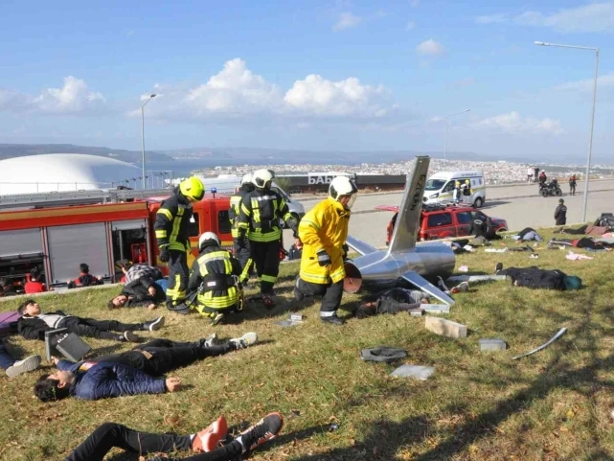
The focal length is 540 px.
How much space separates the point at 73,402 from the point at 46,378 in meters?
0.35

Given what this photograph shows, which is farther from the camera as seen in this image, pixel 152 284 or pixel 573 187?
pixel 573 187

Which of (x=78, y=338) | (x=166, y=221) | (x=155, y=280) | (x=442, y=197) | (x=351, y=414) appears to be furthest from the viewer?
(x=442, y=197)

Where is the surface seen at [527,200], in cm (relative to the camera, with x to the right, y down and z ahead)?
(1493, -201, 3638)

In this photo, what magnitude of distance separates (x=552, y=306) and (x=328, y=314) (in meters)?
3.04

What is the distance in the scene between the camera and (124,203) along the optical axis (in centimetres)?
1271

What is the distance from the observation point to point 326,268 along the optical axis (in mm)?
6607

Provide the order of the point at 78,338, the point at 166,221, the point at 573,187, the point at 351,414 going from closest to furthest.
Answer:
the point at 351,414, the point at 78,338, the point at 166,221, the point at 573,187

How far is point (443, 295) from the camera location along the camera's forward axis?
24.0ft

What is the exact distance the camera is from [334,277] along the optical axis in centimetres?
660

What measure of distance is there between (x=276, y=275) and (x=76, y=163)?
214 feet

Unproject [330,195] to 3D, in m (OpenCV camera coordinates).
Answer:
(0.29, -0.43, 6.54)

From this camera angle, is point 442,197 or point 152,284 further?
point 442,197

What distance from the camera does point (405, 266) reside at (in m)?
7.89

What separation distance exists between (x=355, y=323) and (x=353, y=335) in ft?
1.54

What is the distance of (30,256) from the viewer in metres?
11.7

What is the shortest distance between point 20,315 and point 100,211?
223 inches

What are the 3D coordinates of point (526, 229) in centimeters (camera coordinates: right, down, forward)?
(597, -3, 1461)

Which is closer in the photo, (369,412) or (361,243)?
(369,412)

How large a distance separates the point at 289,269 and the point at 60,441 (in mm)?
6392

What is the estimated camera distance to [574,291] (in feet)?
25.8

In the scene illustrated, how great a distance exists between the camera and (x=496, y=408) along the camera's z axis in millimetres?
4342

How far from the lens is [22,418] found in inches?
179
